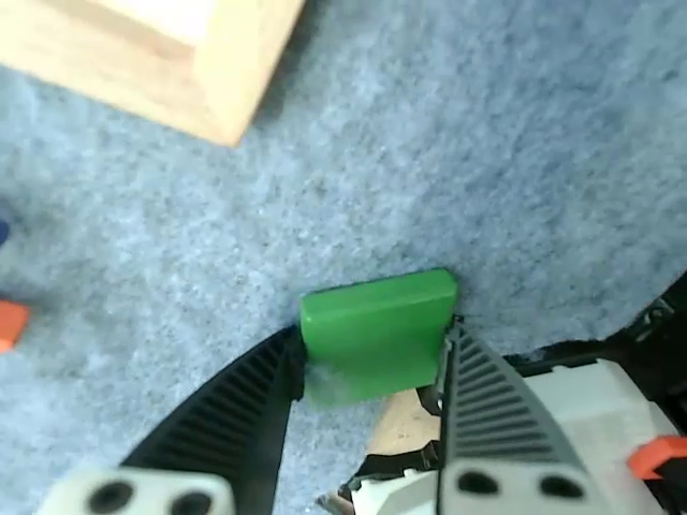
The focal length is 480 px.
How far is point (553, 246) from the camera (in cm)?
11.1
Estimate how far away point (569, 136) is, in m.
0.093
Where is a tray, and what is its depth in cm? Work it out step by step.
Location: (205, 64)
Opposite edges: (27, 72), (273, 72)
Size in pixels = 273 - 27 = 246 px
Physical size ≈ 3.2 cm
Depth = focal length × physical size / size in pixels = 480 × 3.2 / 246 = 6.2 cm
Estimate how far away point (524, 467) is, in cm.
7.5
